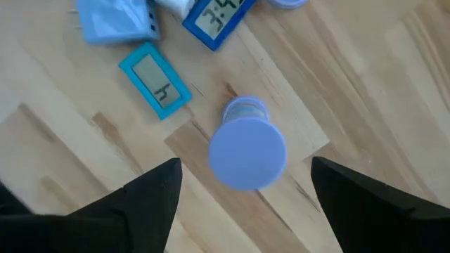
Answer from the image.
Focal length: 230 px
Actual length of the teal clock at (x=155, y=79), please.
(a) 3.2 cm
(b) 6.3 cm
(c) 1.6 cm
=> (b)
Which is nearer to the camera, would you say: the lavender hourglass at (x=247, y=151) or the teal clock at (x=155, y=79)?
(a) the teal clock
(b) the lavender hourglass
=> (b)
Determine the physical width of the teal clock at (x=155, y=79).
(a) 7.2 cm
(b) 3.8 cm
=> (b)
